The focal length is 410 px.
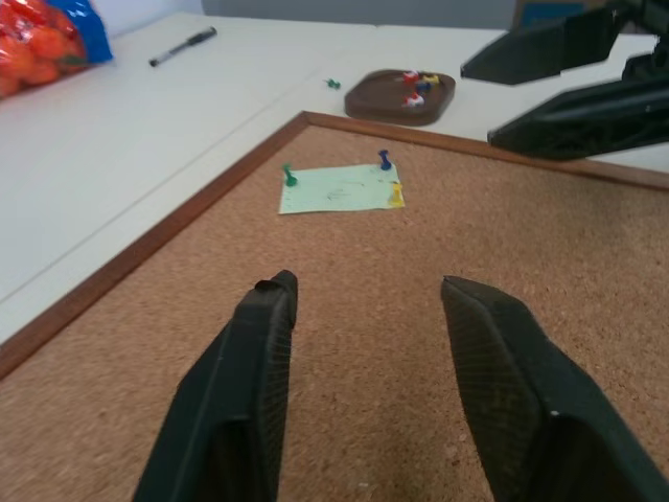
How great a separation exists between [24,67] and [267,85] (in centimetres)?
29.8

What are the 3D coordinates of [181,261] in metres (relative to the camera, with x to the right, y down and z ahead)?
(-0.084, 0.005, 0.227)

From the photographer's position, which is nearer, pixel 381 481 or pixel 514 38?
pixel 381 481

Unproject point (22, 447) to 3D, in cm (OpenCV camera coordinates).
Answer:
(-12.0, 7.5, 15.6)

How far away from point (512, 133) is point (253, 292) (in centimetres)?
12.7

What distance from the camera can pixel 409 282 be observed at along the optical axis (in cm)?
20.0

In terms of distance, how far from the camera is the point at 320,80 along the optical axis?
17.34 inches

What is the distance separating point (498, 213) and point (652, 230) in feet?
0.252

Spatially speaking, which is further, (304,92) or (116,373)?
(304,92)

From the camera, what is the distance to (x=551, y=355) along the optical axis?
68 mm

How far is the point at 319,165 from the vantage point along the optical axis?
289mm

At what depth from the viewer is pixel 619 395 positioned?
14.9 centimetres

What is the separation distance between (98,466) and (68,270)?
0.141 metres

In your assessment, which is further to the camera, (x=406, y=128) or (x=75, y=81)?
(x=75, y=81)

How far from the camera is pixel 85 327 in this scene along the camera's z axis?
197mm

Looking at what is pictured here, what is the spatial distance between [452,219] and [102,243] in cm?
21.8

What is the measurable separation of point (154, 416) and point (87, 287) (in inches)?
3.70

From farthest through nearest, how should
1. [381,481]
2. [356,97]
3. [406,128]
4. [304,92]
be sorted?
[304,92] → [356,97] → [406,128] → [381,481]

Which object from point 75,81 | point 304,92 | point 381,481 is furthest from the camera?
point 75,81

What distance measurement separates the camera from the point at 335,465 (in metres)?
0.141

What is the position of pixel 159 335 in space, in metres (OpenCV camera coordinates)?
(-0.081, 0.038, 0.190)

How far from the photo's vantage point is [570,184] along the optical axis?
248 millimetres

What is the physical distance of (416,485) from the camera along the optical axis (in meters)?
0.134
